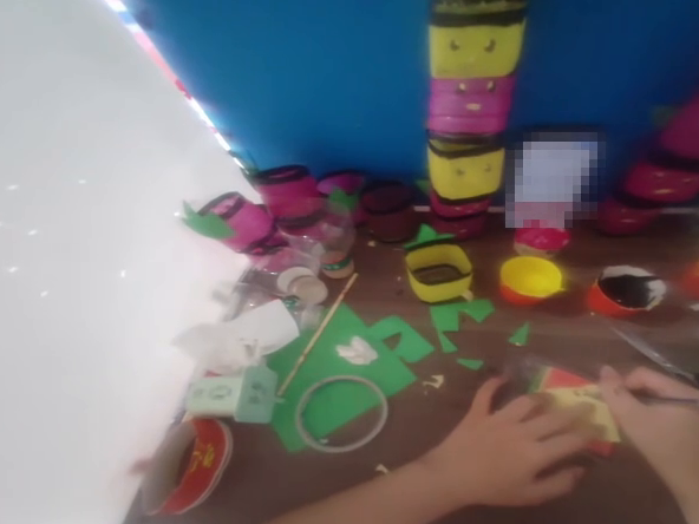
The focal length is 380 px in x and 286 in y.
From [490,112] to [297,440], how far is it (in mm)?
414

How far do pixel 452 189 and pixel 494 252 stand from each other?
0.14 metres

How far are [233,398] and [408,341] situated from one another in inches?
7.12

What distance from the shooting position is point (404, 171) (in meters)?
0.42

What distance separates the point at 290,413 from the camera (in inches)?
14.59

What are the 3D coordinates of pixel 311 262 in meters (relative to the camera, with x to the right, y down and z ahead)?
(-0.039, 0.001, 0.394)

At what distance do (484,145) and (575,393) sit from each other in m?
0.30

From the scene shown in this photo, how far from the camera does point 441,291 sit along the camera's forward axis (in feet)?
1.32

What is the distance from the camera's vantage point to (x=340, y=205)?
1.451 feet

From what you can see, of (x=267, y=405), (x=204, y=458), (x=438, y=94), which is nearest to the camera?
(x=438, y=94)

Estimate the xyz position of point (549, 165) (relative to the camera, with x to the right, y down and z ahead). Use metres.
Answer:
(0.213, -0.137, 0.386)

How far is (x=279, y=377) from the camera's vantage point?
403mm

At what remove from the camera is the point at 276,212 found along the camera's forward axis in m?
0.41

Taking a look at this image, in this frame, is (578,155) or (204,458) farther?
(578,155)

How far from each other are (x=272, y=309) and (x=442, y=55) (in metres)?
0.32

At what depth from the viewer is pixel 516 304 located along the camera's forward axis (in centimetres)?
39.6

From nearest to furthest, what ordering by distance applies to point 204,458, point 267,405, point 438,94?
point 438,94 → point 204,458 → point 267,405

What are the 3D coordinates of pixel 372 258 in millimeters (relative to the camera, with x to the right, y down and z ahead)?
(31, -5, 483)

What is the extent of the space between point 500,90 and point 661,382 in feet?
1.06

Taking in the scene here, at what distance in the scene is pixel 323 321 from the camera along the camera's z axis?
43.3cm

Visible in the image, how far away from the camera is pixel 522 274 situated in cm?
39.0

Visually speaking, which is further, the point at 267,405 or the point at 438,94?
the point at 267,405
